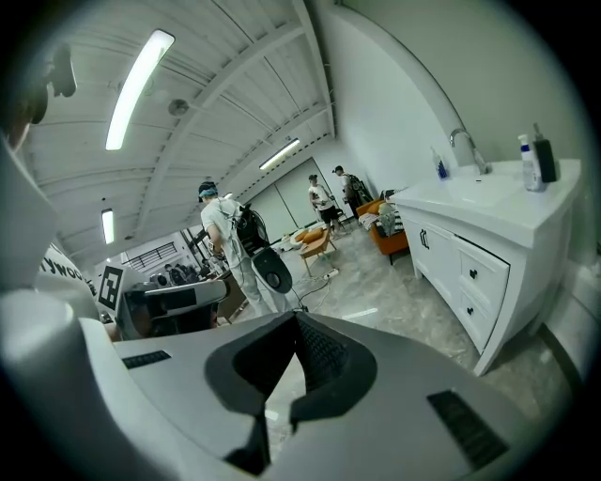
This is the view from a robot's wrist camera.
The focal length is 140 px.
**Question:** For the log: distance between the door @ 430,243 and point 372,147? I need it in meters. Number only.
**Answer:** 2.083

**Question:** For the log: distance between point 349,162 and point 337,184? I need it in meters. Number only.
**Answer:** 0.807

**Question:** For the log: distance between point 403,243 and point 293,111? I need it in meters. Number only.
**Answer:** 3.077

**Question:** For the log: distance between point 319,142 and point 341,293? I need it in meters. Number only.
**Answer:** 4.739

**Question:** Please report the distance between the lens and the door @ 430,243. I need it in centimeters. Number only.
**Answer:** 65.5

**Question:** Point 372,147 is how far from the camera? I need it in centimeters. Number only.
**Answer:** 194.0

